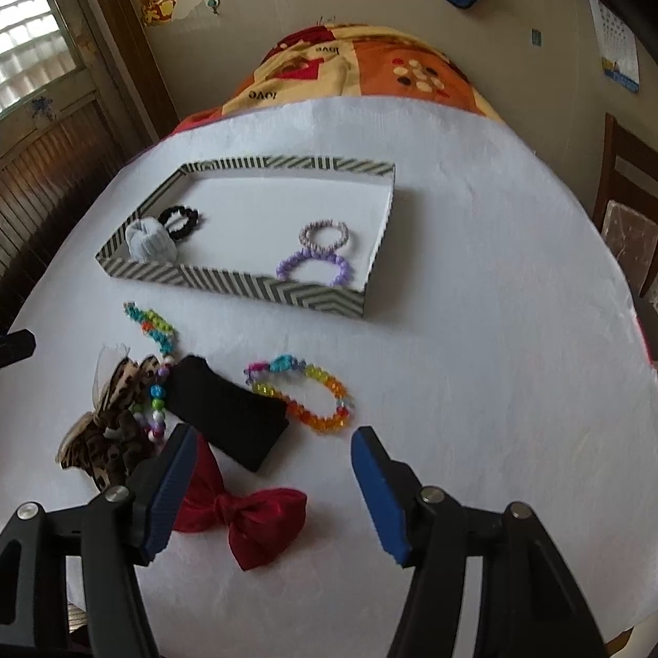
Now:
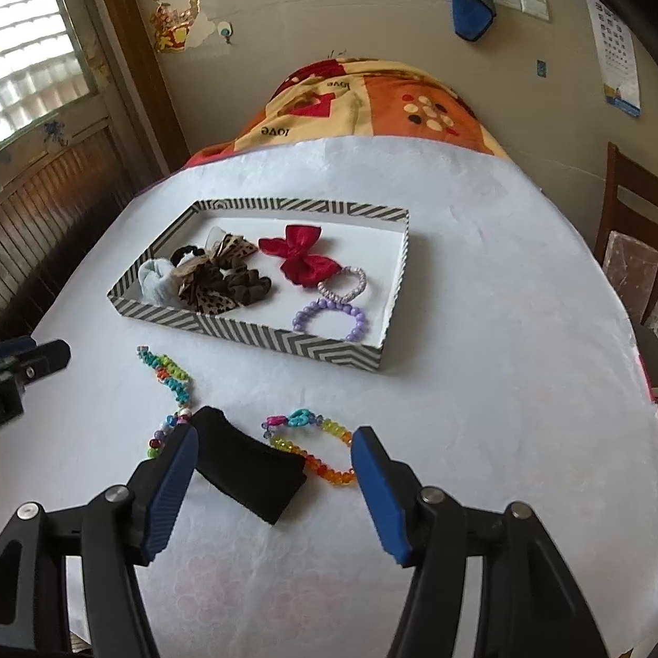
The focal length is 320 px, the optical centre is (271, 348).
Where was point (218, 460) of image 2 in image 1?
[201, 410]
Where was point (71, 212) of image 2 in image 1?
[62, 185]
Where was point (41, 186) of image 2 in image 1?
[31, 161]
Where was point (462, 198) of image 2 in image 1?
[452, 156]
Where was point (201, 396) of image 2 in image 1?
[185, 347]
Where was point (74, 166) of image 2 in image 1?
[63, 139]
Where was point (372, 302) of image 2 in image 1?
[356, 251]
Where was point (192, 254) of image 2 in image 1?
[179, 214]
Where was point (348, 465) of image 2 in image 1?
[331, 413]
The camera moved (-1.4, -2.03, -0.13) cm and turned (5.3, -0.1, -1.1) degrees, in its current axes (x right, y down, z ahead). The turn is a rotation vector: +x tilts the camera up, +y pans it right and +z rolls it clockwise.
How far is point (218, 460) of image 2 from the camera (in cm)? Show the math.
Same point in image 1: (201, 410)
Lens distortion: too large to triangulate
Depth by eye ≈ 22.0 cm
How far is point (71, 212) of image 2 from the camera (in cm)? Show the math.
Same point in image 1: (62, 185)
Lens distortion: too large to triangulate
Depth by eye ≈ 56.3 cm
